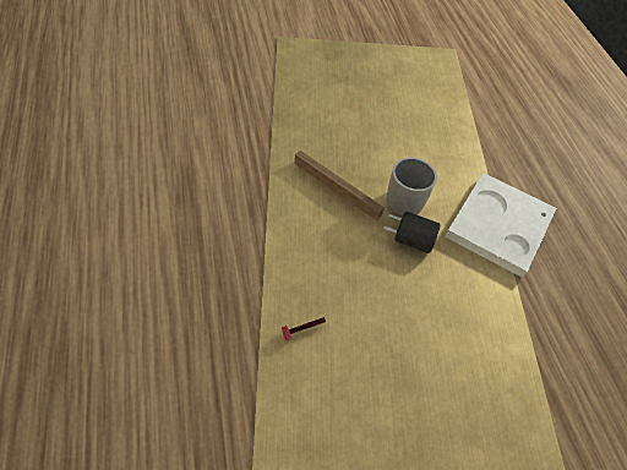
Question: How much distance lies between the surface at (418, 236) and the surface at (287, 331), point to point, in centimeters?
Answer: approximately 18.3 cm

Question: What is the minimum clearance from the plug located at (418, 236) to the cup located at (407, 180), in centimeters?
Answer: approximately 0.6 cm

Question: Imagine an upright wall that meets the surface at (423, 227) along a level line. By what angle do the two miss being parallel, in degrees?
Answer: approximately 89 degrees

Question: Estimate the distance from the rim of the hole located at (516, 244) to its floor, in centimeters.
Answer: approximately 0.5 cm

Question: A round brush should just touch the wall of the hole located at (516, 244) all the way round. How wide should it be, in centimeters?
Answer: approximately 3.0 cm

